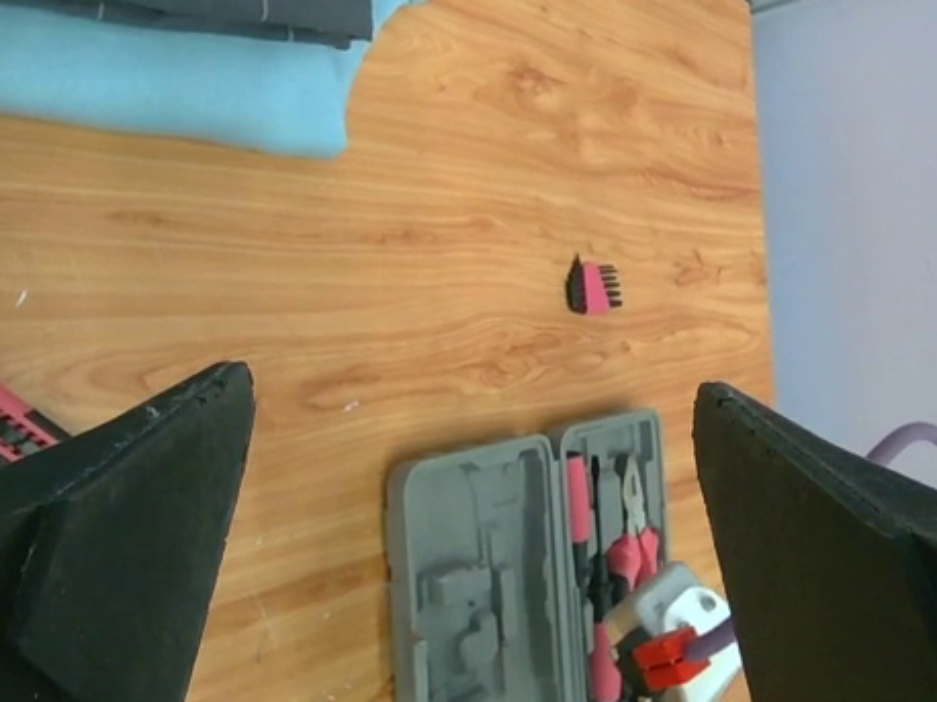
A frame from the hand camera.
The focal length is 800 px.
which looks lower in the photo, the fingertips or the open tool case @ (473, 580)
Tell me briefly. In the photo, the open tool case @ (473, 580) appears lower than the fingertips.
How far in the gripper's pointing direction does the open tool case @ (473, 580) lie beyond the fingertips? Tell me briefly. 3.1 inches.
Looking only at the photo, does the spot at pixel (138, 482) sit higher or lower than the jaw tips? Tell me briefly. The spot at pixel (138, 482) is lower in the photo.
